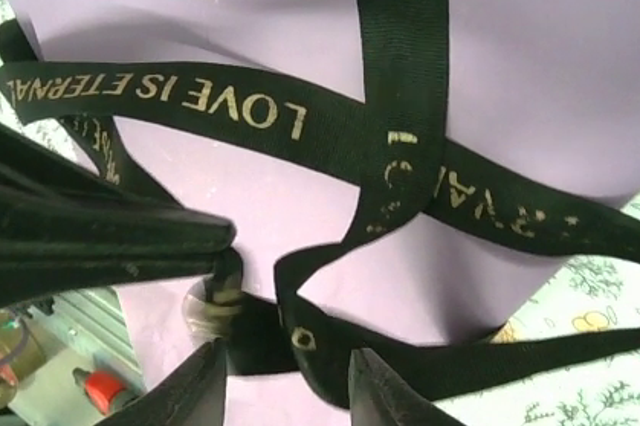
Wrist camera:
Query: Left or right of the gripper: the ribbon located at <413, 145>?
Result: From what I can see, right.
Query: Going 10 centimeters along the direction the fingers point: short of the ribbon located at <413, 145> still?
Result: no
